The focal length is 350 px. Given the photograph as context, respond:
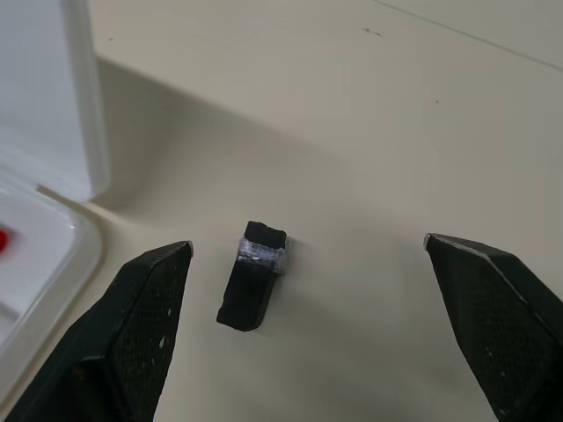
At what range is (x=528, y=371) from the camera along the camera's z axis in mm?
61

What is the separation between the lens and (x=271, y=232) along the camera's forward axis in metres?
0.13

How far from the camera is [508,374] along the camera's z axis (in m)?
0.07

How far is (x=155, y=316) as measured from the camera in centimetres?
7.3

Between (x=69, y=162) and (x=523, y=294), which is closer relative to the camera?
(x=523, y=294)

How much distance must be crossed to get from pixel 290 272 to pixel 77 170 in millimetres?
91

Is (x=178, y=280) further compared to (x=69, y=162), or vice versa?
(x=69, y=162)

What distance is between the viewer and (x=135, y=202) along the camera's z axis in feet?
0.50

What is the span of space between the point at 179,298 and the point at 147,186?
3.06 inches

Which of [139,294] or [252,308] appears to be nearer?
[139,294]

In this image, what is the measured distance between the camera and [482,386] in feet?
0.24

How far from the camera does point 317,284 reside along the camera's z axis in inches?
5.30

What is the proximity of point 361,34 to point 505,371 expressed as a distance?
7.20 inches

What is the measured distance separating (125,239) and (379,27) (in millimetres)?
177

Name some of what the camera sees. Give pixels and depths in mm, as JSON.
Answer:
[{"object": "small black stub", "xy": [252, 275], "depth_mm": 126}]

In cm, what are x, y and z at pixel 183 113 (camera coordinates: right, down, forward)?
(-4.6, -4.9, 16.8)

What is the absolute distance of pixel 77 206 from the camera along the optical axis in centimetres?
15.2

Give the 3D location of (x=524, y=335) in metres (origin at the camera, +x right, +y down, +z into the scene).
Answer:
(0.044, 0.022, 0.062)
